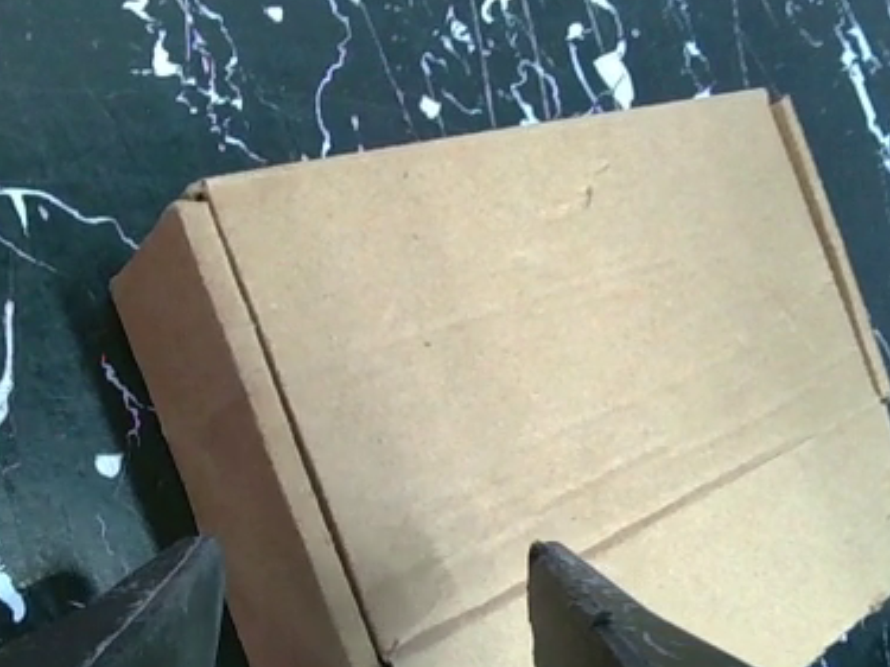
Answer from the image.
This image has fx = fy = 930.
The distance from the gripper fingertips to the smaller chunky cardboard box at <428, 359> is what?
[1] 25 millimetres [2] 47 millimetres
2
